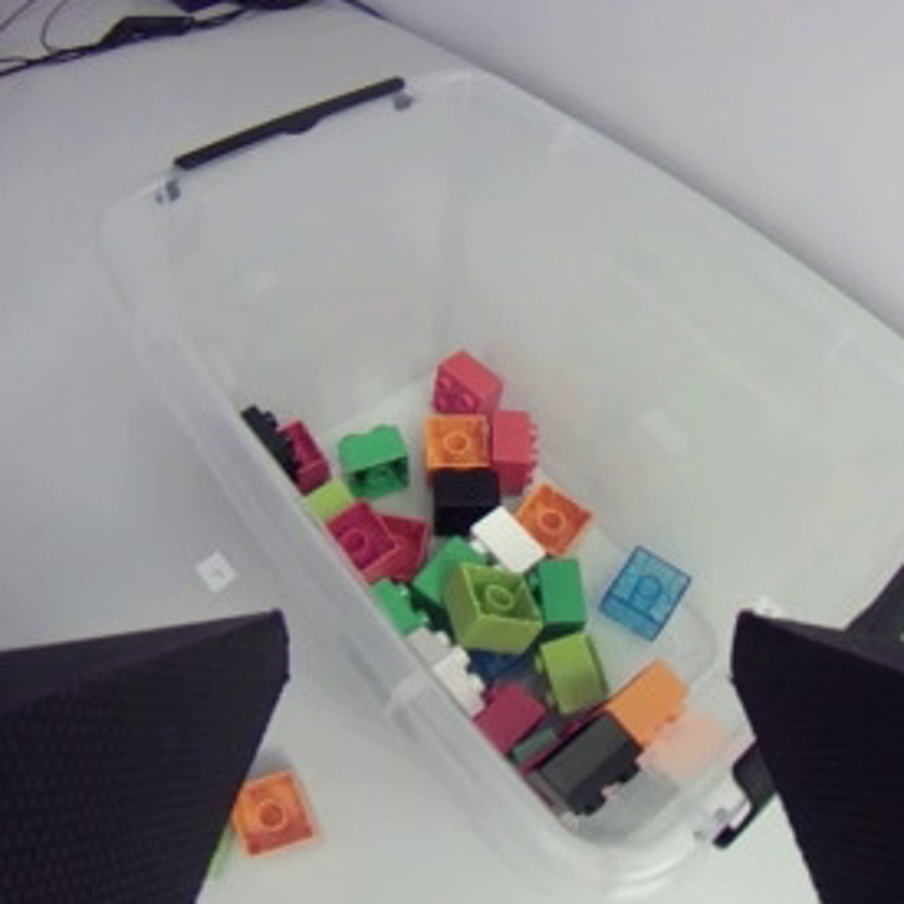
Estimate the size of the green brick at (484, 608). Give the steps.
Actual size ≈ 3.6 cm
Endpoints: (448, 608), (534, 608)
Apparent size = 534 − 448 = 86 px
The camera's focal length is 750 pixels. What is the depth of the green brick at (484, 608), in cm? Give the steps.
Distance from the camera = focal length × actual size ÷ apparent size = 750 × 3.6 ÷ 86 = 31.4 cm
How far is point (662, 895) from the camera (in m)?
0.28
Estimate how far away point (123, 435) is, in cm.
38.9
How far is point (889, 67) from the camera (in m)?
0.41
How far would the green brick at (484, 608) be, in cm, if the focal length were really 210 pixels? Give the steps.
Distance from the camera = focal length × actual size ÷ apparent size = 210 × 3.6 ÷ 86 = 8.8 cm
